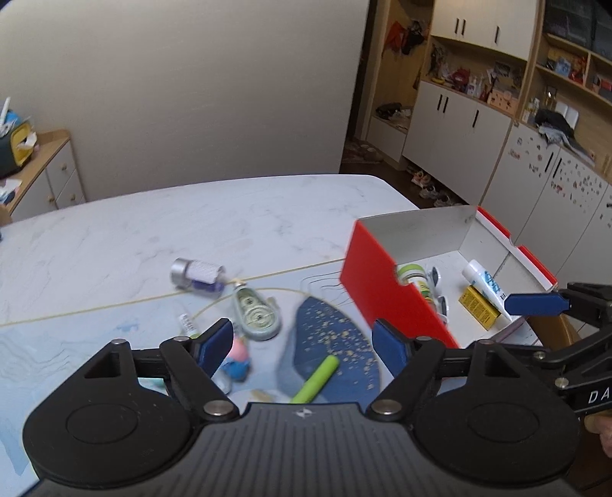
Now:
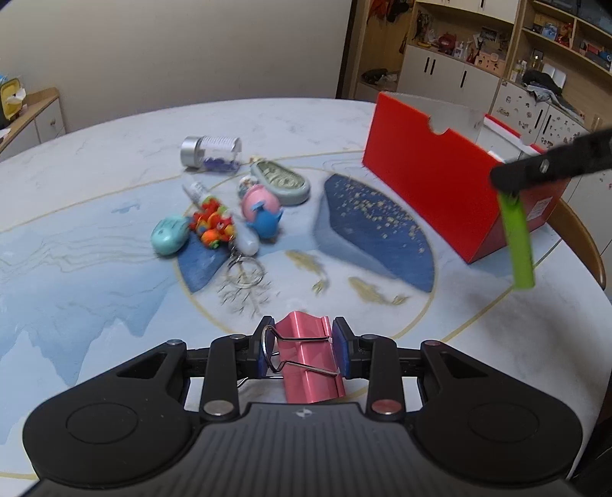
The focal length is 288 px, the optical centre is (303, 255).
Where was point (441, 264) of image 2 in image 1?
hidden
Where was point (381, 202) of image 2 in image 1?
[346, 332]
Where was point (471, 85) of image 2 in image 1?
[482, 125]
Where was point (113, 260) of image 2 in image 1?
hidden
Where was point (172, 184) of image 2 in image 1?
[165, 303]
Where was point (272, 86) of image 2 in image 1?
[280, 136]
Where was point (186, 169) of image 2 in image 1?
[177, 287]
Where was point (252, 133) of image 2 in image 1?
[240, 237]
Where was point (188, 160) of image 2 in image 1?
[177, 281]
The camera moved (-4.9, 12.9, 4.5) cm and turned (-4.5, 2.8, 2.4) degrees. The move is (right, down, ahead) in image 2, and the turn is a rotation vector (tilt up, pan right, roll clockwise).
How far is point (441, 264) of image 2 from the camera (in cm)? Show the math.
In image 1: hidden, so can't triangulate
Depth ≈ 25.7 cm
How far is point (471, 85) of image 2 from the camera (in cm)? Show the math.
In image 1: (482, 125)
Lens distortion: too large to triangulate
Depth ≈ 158.0 cm
